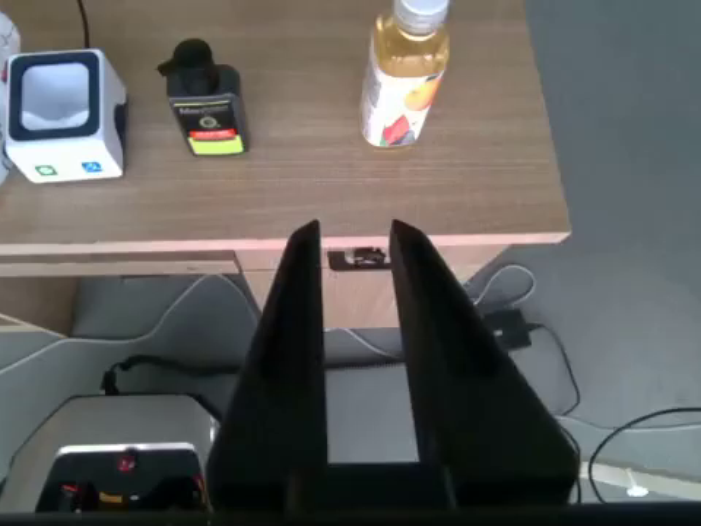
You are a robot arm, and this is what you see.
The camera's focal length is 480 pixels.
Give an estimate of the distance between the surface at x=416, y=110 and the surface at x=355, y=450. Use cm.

They're about 82.1 centimeters apart.

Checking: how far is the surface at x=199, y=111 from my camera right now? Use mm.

About 423 millimeters from the camera.

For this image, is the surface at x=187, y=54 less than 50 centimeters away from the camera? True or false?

True.

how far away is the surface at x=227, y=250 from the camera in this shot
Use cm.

About 48.4 centimeters.

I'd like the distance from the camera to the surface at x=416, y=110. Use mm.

Roughly 451 millimeters from the viewpoint.

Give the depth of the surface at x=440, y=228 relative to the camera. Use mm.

Estimated at 499 millimeters.

